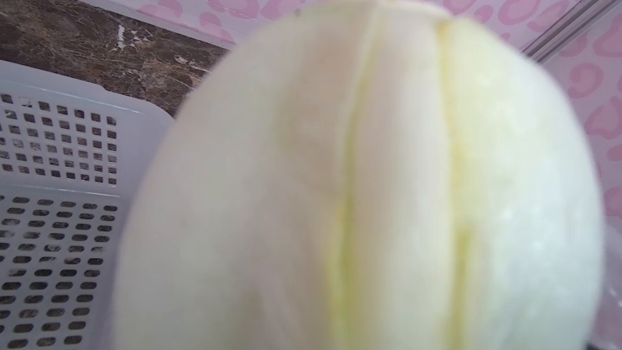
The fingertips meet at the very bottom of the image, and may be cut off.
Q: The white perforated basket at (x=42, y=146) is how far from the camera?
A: About 24.4 centimeters.
